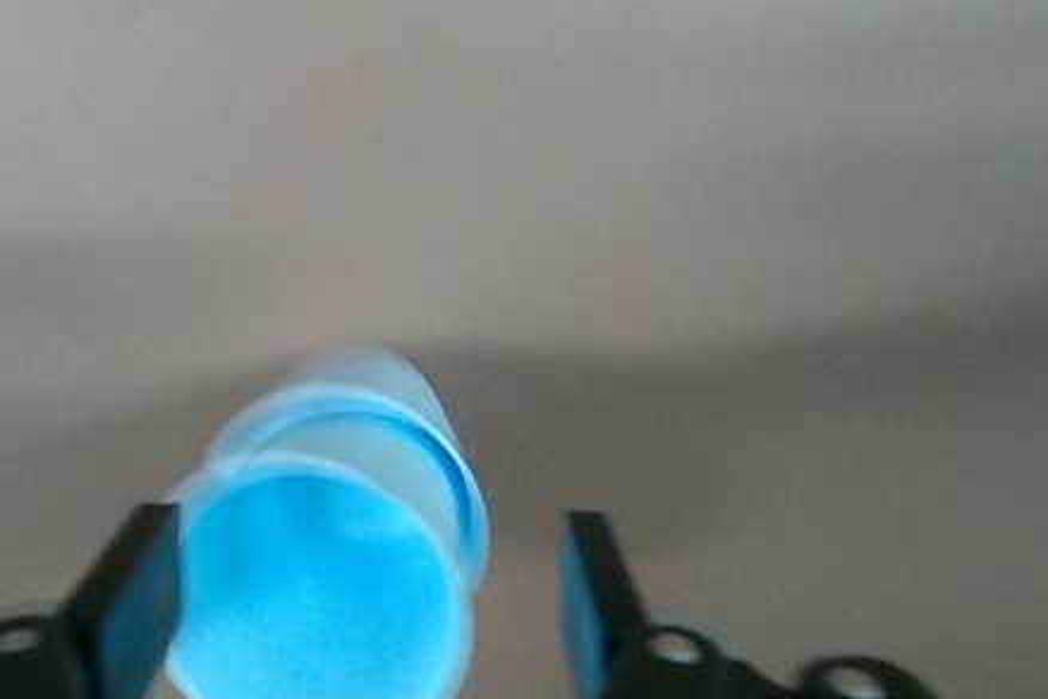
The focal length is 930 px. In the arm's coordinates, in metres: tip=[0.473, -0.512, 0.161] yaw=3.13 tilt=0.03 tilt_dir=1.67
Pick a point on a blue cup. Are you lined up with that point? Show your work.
Blue cup: pixel (331, 580)
Where the gripper would land: (384, 467)
Gap right in the image ≈ -0.012 m
Gap up in the image ≈ -0.021 m
Image right, in the arm's axes = (cos(yaw), sin(yaw)) = (cos(3.13), sin(3.13)) = (-1.000, 0.012)
Image up, in the arm's axes = (-sin(yaw), cos(yaw)) = (-0.012, -1.000)
Move = gap right × image right + gap up × image up = -0.012 × (-1.000, 0.012) + (-0.021) × (-0.012, -1.000) = (0.012, 0.021) m
New position = tip + move = (0.473, -0.512) + (0.012, 0.021) = (0.485, -0.491) m
Length of the move = √(0.012² + 0.021²) = 0.024 m
Lined up (within 0.02 m)? 0.024 ≥ 0.02, so no
